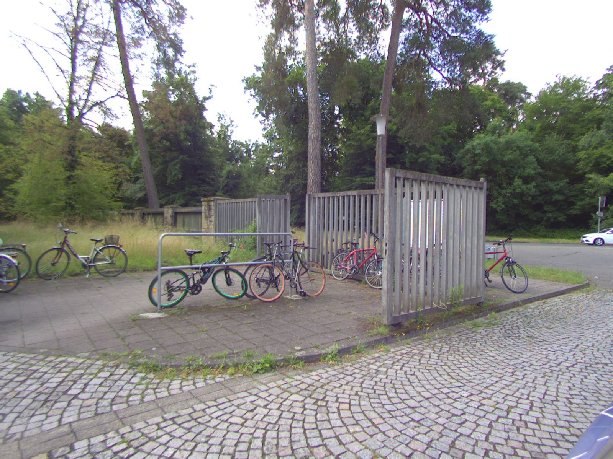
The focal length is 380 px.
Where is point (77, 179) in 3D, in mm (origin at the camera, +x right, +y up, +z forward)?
(-14577, 3077, 24294)

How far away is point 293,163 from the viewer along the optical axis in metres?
40.5

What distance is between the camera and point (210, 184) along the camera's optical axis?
164 feet

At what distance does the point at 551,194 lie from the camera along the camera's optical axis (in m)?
42.7

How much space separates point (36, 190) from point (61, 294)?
2181 cm

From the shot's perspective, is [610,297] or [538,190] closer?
[610,297]

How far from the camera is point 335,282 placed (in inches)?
351

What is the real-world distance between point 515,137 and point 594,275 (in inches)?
1232

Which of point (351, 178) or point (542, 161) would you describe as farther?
point (542, 161)

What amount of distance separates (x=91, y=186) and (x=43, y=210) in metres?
5.29

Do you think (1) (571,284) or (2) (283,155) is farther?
(2) (283,155)

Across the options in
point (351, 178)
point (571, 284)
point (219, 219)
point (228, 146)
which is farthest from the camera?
point (228, 146)

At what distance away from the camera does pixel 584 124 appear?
1712 inches

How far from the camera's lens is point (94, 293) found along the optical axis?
6.88m

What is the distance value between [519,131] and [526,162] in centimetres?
343

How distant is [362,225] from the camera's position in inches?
362

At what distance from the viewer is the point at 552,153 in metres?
42.1

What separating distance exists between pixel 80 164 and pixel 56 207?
3.27m

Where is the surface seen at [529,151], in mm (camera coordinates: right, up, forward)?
(23959, 8084, 40631)

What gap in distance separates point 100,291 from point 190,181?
42983mm

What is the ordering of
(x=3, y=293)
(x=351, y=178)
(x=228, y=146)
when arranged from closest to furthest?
(x=3, y=293) < (x=351, y=178) < (x=228, y=146)

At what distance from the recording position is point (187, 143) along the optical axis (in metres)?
55.5

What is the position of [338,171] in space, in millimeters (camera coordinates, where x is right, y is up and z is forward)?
(3981, 6888, 46954)
